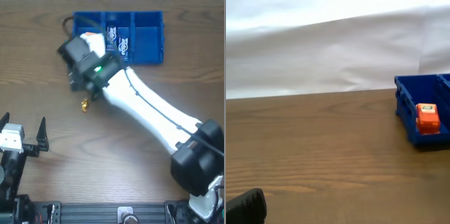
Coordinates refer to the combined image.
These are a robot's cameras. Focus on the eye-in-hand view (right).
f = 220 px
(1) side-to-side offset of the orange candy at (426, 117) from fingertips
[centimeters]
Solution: right 9.0 centimeters
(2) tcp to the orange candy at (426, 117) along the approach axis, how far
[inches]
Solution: around 12.0 inches
